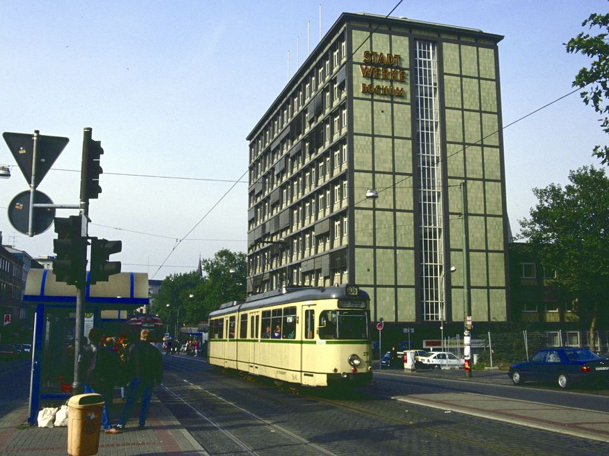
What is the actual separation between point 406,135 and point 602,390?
35735 mm

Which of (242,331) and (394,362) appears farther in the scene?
(394,362)

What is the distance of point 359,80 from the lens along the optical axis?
53.8 meters

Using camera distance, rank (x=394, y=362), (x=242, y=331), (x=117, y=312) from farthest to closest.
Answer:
(x=394, y=362) > (x=117, y=312) > (x=242, y=331)

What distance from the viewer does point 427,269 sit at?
5378 cm

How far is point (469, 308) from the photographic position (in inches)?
1112

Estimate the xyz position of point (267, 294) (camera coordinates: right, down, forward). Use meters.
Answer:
(-1.26, 2.27, 22.68)

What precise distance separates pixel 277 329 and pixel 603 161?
11.0 metres

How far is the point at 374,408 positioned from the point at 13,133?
9.76 m

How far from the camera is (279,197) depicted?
70.7 m

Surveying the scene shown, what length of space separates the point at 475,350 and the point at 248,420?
30498mm

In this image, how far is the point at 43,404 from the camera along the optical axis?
14.7m

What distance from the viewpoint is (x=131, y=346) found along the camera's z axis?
11.7 meters

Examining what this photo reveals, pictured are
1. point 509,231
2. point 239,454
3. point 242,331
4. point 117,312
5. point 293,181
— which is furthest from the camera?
point 509,231

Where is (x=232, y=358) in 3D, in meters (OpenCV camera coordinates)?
(-2.93, 5.30, 26.91)

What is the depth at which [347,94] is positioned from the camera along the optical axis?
175 feet

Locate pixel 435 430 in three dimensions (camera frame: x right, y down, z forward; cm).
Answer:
(230, 357, 1159)

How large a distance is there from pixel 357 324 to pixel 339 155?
3872cm

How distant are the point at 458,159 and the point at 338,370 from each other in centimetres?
4089

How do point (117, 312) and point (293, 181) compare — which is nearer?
point (117, 312)

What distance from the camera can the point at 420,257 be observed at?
176 feet

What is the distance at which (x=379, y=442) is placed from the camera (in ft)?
33.8

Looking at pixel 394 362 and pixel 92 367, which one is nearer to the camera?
pixel 92 367
